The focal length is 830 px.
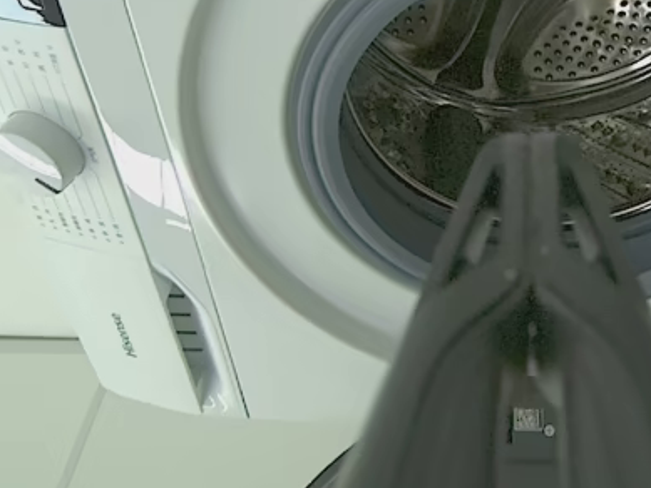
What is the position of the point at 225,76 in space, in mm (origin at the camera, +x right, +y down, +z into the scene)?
(-62, -104, 524)

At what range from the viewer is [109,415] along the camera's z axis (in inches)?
65.45

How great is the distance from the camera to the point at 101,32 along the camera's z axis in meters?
0.503

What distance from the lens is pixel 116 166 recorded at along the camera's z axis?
587 mm

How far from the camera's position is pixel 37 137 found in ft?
1.862

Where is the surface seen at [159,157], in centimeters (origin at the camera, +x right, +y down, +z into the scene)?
(-10.6, -5.8, 57.3)

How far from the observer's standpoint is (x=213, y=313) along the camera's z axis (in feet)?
2.270

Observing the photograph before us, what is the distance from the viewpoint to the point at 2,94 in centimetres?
56.4

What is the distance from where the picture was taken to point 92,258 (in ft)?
2.205

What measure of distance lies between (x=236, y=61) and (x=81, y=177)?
154 mm

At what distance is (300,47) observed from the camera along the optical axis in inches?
19.74

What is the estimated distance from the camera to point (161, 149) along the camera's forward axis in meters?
0.568

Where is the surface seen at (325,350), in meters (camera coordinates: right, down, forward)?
(0.001, 0.082, 0.698)

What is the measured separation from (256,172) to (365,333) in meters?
0.177
